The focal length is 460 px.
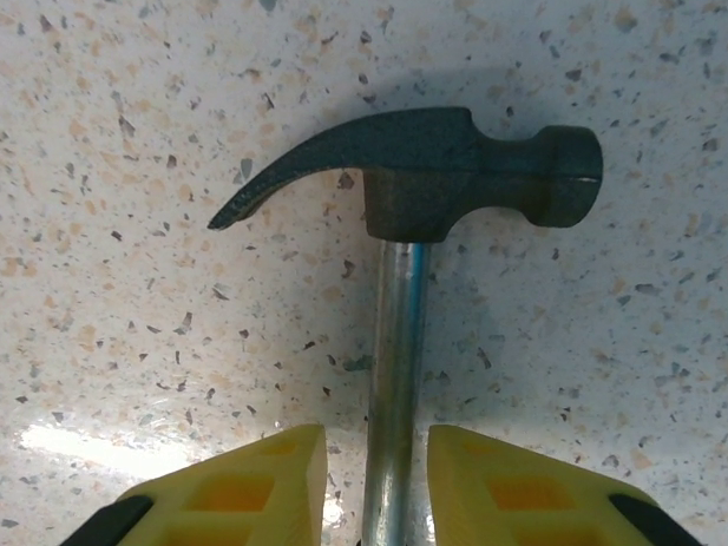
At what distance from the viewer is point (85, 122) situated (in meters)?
0.091

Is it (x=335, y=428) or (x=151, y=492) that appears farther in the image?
(x=335, y=428)

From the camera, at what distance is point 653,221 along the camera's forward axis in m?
0.092

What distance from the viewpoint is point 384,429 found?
92 mm

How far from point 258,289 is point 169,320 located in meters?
0.021

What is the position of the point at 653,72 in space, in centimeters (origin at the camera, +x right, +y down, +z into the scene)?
(5.5, -3.8, 8.7)

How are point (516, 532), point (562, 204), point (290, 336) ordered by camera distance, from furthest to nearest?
point (290, 336)
point (562, 204)
point (516, 532)

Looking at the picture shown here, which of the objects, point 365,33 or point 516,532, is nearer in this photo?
point 516,532

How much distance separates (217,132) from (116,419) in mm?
67

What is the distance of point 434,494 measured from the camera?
0.084 m

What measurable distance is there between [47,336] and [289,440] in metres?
0.060

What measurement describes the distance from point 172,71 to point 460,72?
0.055m

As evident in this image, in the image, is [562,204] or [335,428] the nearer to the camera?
[562,204]

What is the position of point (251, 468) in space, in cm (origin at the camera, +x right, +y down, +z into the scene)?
(-1.7, 3.0, 7.2)

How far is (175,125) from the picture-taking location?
0.091m

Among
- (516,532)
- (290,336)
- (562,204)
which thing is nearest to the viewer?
(516,532)

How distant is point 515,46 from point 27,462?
0.138 meters

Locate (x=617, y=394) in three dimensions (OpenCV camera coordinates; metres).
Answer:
(0.055, 0.026, 0.099)

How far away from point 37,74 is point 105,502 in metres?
0.094

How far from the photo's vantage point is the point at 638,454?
102 millimetres

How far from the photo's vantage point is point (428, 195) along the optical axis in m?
0.076

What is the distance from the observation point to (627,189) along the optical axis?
9.1 centimetres

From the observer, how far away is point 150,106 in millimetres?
90
